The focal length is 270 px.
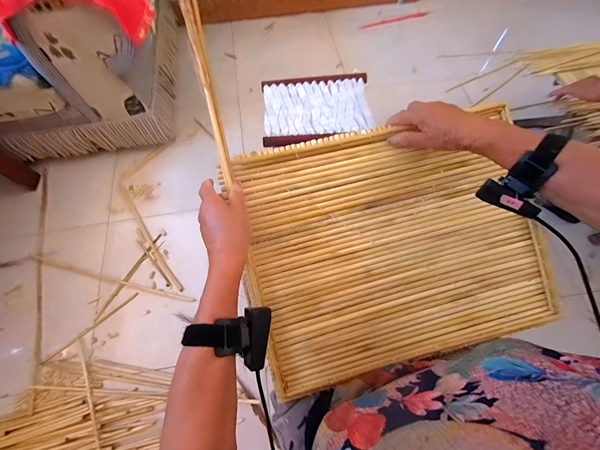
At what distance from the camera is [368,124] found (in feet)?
2.399

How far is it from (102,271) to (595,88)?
1433 mm

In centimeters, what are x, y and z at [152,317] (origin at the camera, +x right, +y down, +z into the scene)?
(-44.4, 27.9, 82.7)

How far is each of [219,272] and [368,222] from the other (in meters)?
0.234

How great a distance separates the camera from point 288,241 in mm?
410

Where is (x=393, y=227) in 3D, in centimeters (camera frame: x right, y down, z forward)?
(14.5, 0.4, 42.7)

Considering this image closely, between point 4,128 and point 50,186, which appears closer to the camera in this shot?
point 4,128

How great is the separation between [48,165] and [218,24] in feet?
3.128

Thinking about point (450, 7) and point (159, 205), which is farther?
point (450, 7)

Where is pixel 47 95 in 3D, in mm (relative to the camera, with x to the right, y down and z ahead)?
(-713, -367, 776)

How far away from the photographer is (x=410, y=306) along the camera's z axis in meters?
0.418

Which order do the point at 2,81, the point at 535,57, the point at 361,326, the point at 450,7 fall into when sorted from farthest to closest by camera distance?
1. the point at 450,7
2. the point at 535,57
3. the point at 2,81
4. the point at 361,326

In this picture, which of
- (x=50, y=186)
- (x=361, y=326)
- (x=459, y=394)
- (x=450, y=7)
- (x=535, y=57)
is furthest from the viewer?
(x=450, y=7)

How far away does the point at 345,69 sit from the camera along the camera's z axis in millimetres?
1225

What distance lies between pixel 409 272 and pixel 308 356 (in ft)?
0.646

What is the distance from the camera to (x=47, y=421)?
70.6 centimetres

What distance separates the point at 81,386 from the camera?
747 millimetres

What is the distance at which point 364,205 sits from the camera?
425 mm

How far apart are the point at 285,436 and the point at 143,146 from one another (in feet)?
3.408

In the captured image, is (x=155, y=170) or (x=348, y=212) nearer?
(x=348, y=212)

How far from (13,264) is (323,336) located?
3.468ft

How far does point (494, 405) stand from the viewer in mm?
201

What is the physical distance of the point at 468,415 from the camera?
0.202 metres
